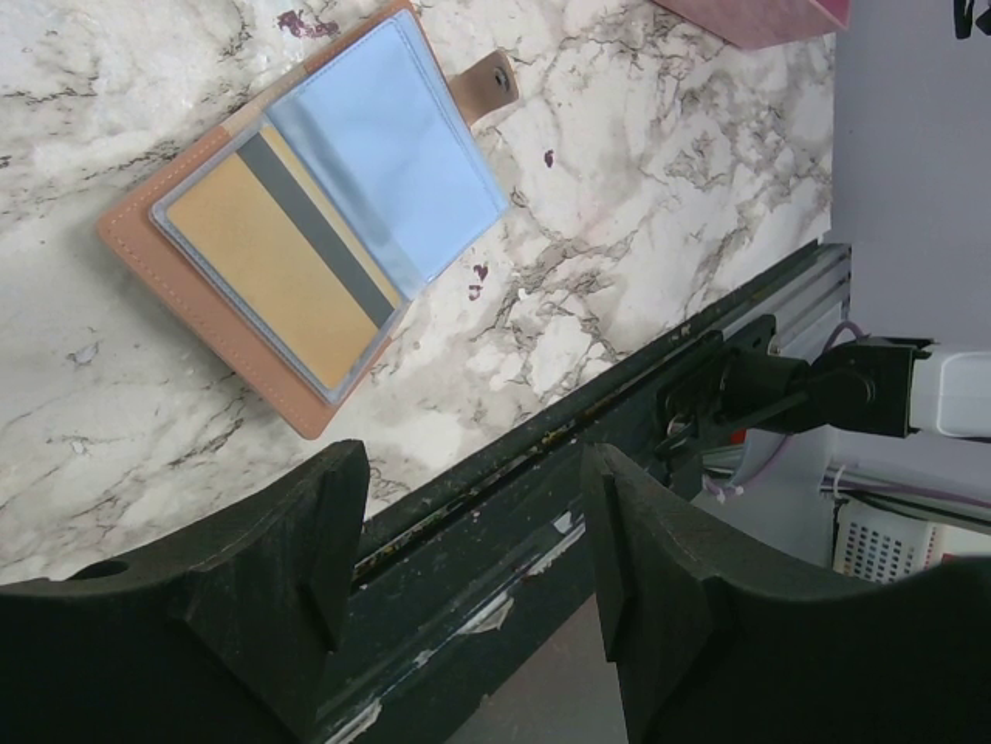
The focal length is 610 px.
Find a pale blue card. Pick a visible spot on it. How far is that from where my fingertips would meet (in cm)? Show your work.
Where the fingertips would meet: pixel (473, 456), depth ~ 14.9 cm
Pale blue card: pixel (377, 127), depth ~ 24.2 cm
Forward = object depth - fingertip depth = 24.2 - 14.9 = 9.3 cm
Right of the fingertips ~ -4.3 cm
Down from the fingertips ~ -12.0 cm
Distance = sqrt(forward**2 + right**2 + down**2) = sqrt(9.3**2 + (-4.3)**2 + (-12.0)**2) = 15.8 cm
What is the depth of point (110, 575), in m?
0.07
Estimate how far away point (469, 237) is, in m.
0.29
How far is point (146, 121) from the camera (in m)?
0.20
